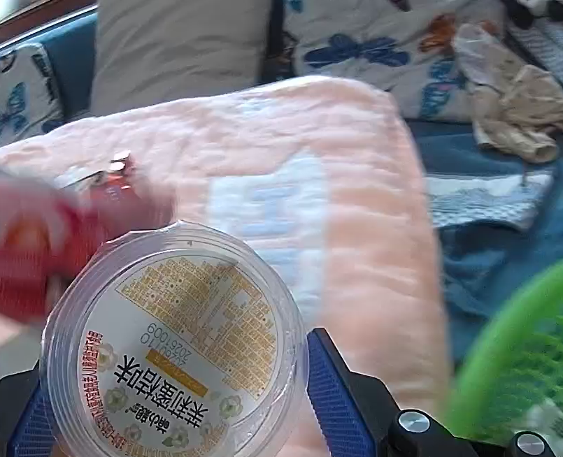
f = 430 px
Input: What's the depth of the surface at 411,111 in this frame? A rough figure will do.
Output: roughly 36in
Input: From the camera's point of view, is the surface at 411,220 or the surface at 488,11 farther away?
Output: the surface at 488,11
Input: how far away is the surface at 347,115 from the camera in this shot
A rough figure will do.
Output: roughly 16in
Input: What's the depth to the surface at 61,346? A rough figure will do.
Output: roughly 3in
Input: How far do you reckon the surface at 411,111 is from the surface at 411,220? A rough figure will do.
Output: roughly 28in
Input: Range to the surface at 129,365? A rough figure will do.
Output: roughly 4in
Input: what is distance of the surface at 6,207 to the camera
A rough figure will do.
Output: roughly 5in
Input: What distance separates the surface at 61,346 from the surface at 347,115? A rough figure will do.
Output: roughly 14in
